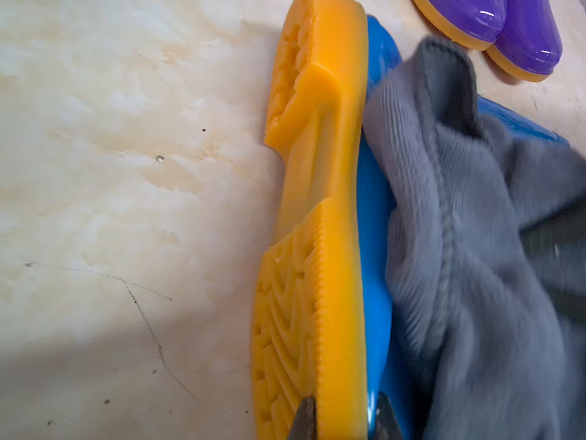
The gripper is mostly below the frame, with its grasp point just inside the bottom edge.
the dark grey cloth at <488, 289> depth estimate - 9.9 cm
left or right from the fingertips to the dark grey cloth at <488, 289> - right
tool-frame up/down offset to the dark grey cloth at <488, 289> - 3.1 cm up
